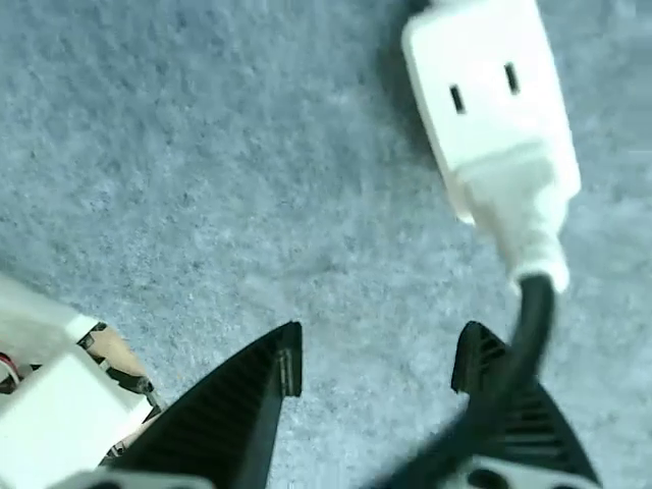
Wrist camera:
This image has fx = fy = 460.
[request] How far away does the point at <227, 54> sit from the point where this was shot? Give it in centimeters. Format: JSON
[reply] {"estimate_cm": 14}
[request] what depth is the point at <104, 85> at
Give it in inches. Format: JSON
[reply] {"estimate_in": 6}
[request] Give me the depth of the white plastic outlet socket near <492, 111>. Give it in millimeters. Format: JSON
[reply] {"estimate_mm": 128}
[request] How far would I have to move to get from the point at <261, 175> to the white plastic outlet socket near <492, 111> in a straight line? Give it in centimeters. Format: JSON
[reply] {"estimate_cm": 8}
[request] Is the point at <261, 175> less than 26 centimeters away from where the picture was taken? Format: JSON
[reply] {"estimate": true}
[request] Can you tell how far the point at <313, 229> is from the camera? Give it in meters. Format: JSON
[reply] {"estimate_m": 0.17}
